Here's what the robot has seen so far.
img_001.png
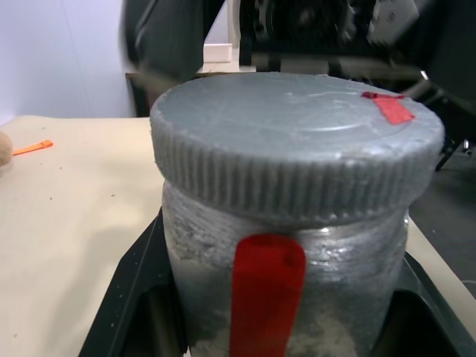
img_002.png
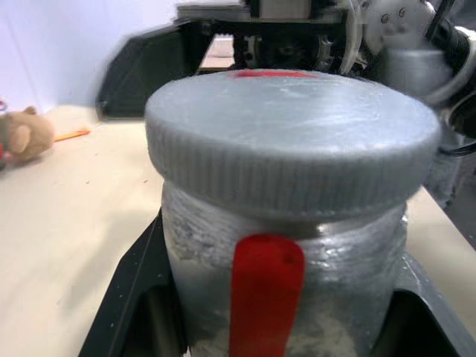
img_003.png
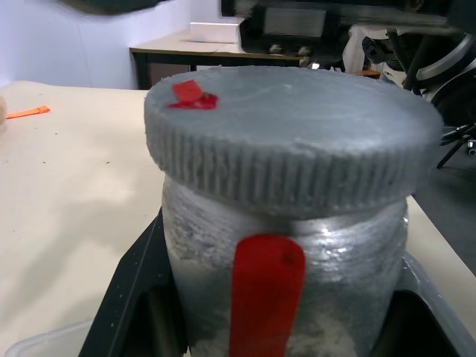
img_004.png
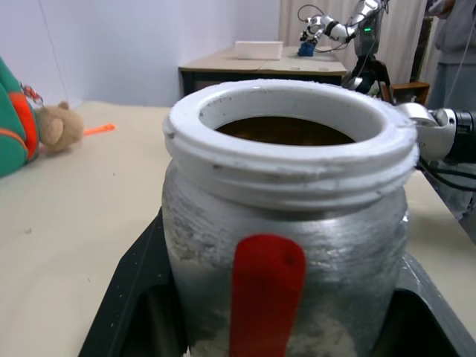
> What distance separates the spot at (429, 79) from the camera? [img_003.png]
24.6 centimetres
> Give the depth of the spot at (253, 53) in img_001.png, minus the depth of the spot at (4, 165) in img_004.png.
-31.6 centimetres
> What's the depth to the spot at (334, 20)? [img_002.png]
11.0 centimetres
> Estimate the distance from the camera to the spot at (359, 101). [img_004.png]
6.2 centimetres
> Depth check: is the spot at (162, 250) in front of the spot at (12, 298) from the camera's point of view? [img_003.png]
yes
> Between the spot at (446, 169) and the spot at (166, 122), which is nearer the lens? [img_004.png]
the spot at (166, 122)
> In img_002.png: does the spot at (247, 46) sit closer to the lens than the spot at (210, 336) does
no
